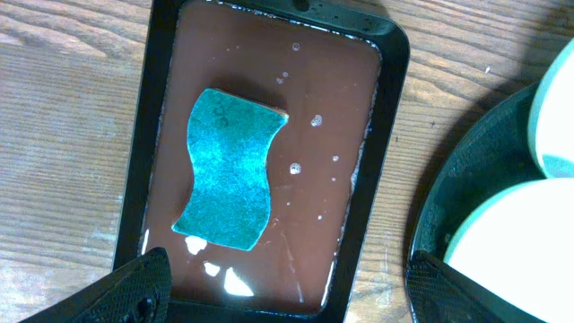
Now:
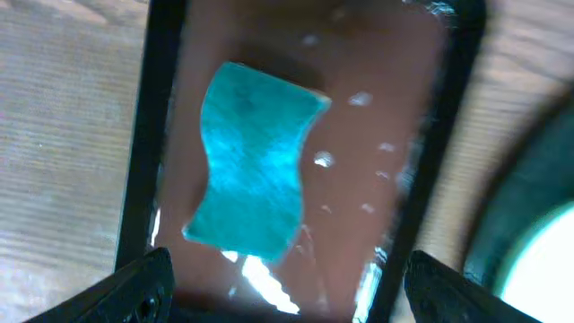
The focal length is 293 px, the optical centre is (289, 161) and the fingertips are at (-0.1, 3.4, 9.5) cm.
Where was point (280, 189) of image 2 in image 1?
[253, 190]
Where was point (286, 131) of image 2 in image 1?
[257, 142]
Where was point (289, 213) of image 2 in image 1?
[261, 209]
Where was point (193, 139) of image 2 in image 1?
[180, 150]
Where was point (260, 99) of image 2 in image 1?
[235, 116]
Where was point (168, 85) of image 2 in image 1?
[159, 106]
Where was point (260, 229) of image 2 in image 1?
[237, 223]
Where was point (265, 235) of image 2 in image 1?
[241, 229]
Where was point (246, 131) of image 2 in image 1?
[224, 142]
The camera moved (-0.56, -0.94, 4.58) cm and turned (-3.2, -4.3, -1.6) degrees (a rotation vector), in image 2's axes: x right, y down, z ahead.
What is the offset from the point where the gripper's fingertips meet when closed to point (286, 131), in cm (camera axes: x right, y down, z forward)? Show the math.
Match in image 1: (257, 142)
Lens distortion: small
With the camera's turn undone = (257, 142) rotated by (3.2, 4.3, 1.6) degrees = (280, 125)
Disparity in x = 280 - 286 = -6 px, too small to triangulate
Estimated depth: about 17.5 cm
Right of the camera = (x - centre x) * depth / focal length = (286 - 289) * 17.5 / 293 = -0.2 cm
Down from the camera = (y - centre y) * depth / focal length = (131 - 161) * 17.5 / 293 = -1.8 cm
Offset = (right, down, depth) - fingertips = (-0.2, -1.8, 17.5) - (-0.1, 3.4, 9.5) = (-0.1, -5.2, 8.0) cm
Is that point where the fingertips would close? no
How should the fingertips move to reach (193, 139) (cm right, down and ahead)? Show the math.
Match in image 1: (180, 150)
Lens distortion: small, but the parallax is too slight for a reliable depth
Estimated depth: about 20.1 cm
Right of the camera = (x - centre x) * depth / focal length = (193 - 289) * 20.1 / 293 = -6.6 cm
Down from the camera = (y - centre y) * depth / focal length = (139 - 161) * 20.1 / 293 = -1.5 cm
Offset = (right, down, depth) - fingertips = (-6.6, -1.5, 20.1) - (-0.1, 3.4, 9.5) = (-6.5, -4.9, 10.6) cm
Is that point where the fingertips would close? no
